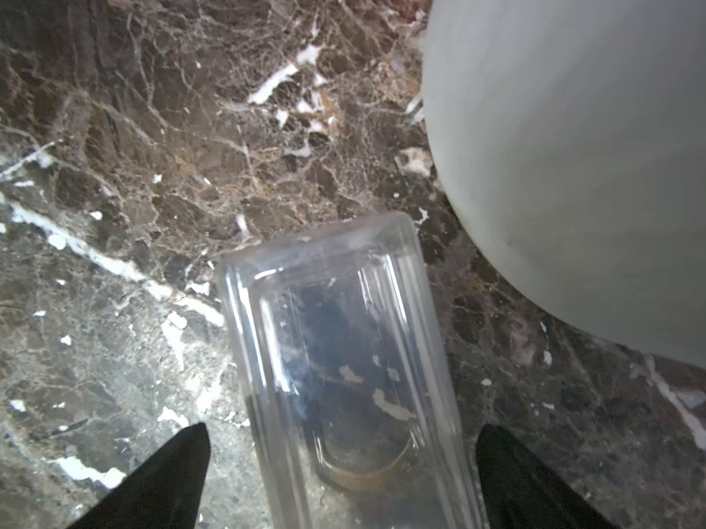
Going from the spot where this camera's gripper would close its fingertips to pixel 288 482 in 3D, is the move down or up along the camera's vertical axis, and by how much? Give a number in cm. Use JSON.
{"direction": "down", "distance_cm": 3.6}

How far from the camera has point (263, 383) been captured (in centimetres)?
12.8

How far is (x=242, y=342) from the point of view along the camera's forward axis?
0.422 feet

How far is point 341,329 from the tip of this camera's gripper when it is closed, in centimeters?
4.6

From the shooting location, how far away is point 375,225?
0.440ft

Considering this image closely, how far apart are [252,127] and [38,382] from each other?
0.469ft

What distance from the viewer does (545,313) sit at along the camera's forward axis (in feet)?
0.443

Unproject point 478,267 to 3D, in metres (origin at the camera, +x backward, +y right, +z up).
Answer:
(-0.135, 0.055, -0.002)

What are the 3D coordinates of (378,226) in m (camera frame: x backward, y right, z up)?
(-0.134, 0.011, 0.015)

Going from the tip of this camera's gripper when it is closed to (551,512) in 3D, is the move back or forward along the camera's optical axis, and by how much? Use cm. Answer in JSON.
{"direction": "back", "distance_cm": 3.3}

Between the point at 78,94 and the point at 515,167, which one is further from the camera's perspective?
the point at 78,94

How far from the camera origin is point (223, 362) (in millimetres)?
128

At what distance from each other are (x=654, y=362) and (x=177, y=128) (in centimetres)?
23.5

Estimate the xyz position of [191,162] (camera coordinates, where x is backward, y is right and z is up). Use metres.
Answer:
(-0.132, -0.073, 0.043)

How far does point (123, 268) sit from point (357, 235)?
0.347ft

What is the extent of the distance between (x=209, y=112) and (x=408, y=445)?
16.6cm

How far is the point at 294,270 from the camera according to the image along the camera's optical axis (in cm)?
13.1

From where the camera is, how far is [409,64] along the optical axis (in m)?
0.139

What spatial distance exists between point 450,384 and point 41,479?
185 millimetres

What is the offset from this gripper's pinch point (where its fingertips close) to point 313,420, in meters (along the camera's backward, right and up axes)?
(-0.036, -0.012, -0.011)

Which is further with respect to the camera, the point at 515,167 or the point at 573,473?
the point at 573,473

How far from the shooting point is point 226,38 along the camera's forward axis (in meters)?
0.136

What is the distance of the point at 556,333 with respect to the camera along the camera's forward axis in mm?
135
